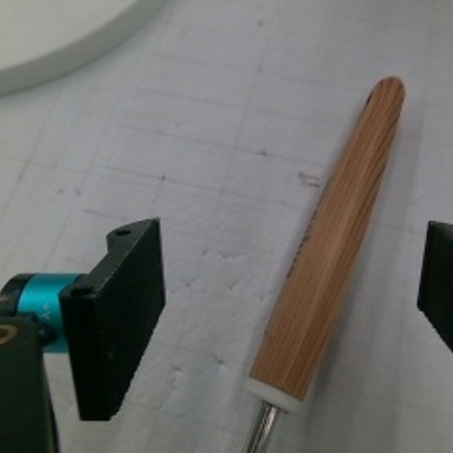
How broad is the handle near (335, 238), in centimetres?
1.7 cm
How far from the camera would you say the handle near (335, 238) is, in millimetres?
125 mm
